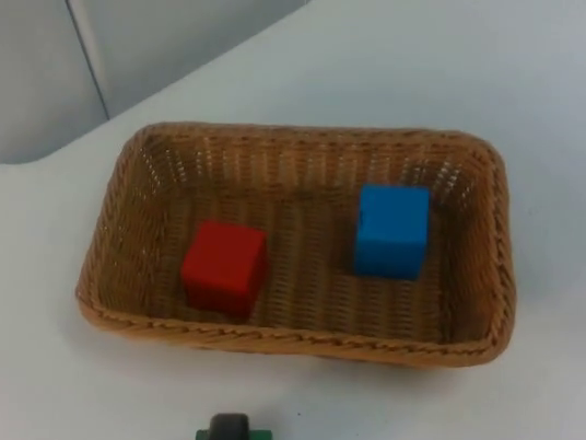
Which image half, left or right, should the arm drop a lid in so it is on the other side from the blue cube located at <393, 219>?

left

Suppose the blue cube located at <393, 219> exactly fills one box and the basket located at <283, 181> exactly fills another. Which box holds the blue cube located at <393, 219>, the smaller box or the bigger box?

the smaller box

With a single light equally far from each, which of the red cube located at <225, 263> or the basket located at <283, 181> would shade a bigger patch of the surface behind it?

the basket

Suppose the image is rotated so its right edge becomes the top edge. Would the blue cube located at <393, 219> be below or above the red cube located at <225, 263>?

above

